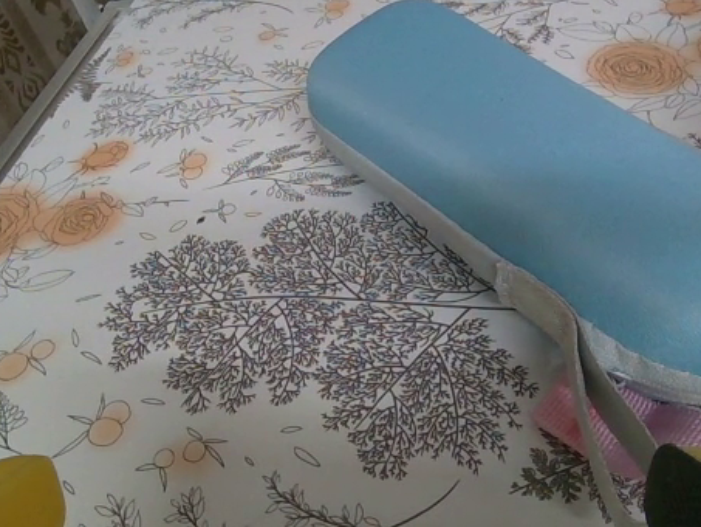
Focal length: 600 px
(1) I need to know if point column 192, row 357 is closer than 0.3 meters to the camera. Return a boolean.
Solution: True
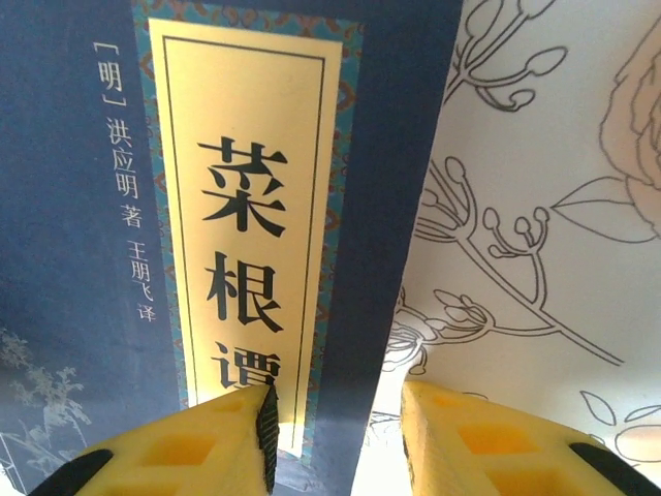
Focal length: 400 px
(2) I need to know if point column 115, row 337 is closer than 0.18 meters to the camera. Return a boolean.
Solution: True
